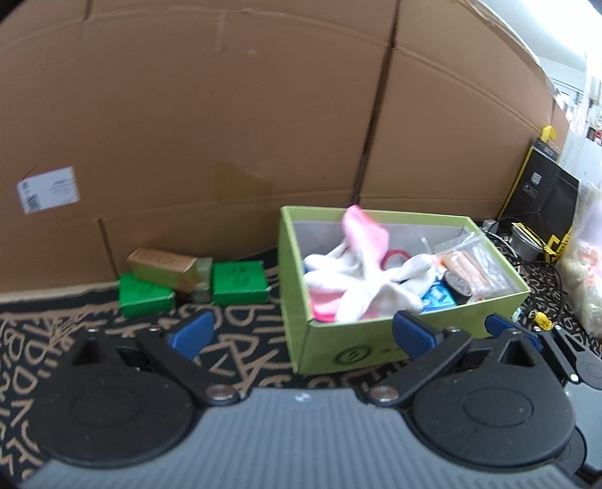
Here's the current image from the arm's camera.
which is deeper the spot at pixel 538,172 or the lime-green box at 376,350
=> The spot at pixel 538,172
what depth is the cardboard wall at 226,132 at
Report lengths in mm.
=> 267 mm
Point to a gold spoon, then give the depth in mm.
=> The camera can't see the gold spoon from here.
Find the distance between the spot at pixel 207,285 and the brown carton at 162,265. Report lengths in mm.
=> 53 mm
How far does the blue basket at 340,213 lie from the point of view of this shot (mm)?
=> I can't see the blue basket here.
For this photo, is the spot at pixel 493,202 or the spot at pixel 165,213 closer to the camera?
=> The spot at pixel 165,213
